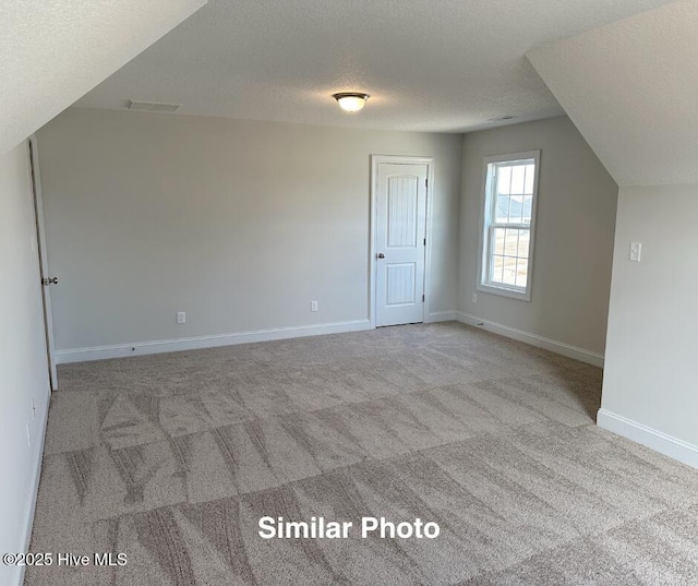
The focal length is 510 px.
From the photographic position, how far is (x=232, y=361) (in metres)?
4.88

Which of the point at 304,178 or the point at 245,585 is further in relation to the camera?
the point at 304,178

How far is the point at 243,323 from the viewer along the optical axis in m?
5.52

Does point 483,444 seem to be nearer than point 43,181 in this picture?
Yes

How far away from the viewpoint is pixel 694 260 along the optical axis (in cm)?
293

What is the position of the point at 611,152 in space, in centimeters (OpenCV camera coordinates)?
(161, -86, 309)

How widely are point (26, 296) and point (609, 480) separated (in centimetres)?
353

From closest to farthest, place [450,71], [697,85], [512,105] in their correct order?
[697,85]
[450,71]
[512,105]

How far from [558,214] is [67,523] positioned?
15.7 feet

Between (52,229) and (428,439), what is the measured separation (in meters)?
3.78

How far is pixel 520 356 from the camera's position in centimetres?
512

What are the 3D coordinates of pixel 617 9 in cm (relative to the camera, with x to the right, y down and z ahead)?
(120, -127, 226)

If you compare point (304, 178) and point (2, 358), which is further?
point (304, 178)

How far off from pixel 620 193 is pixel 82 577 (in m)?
3.62

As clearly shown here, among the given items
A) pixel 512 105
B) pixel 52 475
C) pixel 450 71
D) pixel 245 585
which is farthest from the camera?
pixel 512 105

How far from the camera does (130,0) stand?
1.39m

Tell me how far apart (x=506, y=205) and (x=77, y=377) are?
15.6 feet

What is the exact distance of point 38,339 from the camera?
11.5ft

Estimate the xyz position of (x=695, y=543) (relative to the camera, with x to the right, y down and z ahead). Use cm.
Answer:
(156, 113, 228)

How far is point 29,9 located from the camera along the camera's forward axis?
3.30 ft

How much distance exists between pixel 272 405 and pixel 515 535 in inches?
80.0

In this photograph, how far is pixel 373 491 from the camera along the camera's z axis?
2666mm

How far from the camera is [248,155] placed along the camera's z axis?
5.25 metres
